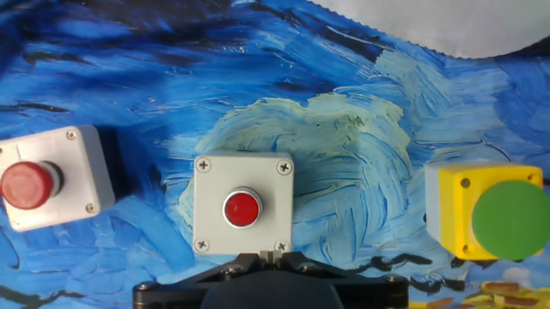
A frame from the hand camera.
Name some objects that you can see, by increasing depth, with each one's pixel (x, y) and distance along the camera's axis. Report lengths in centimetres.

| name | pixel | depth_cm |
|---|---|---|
| white box red button | [243, 201] | 27.5 |
| white box red button | [54, 177] | 28.9 |
| white fabric | [458, 28] | 34.9 |

